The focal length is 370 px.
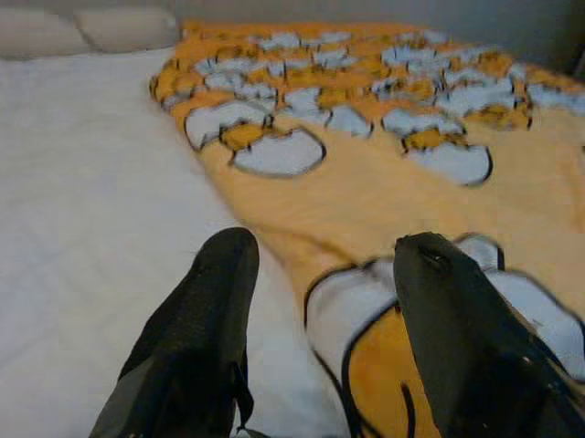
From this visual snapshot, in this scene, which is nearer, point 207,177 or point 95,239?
point 95,239

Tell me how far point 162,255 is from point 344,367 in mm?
214

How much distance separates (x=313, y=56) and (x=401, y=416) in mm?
906

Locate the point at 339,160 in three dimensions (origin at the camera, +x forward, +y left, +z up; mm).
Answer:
(469, -54, 79)

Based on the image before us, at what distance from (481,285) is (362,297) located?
0.224m

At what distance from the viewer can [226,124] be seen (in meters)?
0.548

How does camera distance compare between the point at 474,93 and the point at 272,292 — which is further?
the point at 474,93

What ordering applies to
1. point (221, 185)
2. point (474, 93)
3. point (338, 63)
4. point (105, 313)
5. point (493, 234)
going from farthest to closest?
1. point (338, 63)
2. point (474, 93)
3. point (221, 185)
4. point (493, 234)
5. point (105, 313)

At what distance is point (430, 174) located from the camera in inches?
18.02

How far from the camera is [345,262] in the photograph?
0.310m

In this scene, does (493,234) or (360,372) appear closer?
(360,372)

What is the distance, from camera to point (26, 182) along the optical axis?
48.7 cm

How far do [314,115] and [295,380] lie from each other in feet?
1.516

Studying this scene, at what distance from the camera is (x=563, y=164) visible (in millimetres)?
489

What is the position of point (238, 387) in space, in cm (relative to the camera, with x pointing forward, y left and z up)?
(7.3, 1.2, -3.3)

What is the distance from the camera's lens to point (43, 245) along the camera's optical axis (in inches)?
15.30

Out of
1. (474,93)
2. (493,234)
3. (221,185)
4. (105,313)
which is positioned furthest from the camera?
(474,93)

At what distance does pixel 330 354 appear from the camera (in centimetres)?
28.1

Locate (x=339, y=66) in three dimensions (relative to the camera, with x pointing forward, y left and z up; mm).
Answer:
(897, -104, 381)

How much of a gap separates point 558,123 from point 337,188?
0.442 metres

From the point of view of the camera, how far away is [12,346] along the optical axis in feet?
0.977

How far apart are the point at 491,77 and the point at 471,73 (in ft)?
0.144

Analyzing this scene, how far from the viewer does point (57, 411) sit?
10.53 inches
